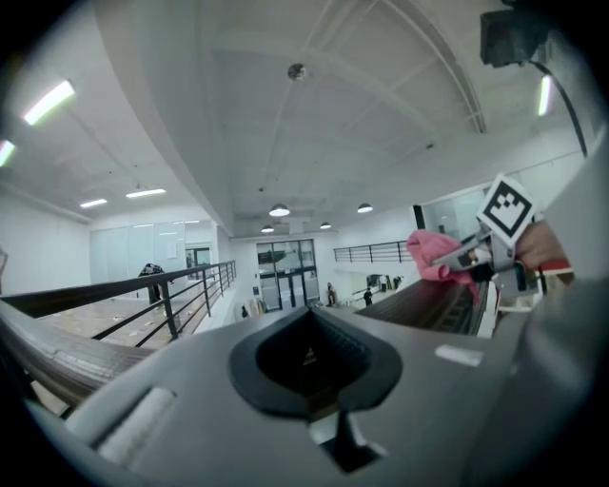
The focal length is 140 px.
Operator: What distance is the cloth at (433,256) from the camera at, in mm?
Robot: approximately 211 mm
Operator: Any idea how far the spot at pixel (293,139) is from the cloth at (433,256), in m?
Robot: approximately 3.515 m
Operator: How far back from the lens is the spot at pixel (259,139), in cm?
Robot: approximately 270.4 cm
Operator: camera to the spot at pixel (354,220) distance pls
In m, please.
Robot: approximately 6.387 m
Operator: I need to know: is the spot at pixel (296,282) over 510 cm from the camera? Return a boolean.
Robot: true
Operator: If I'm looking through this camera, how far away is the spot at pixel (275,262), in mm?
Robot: approximately 7435 mm
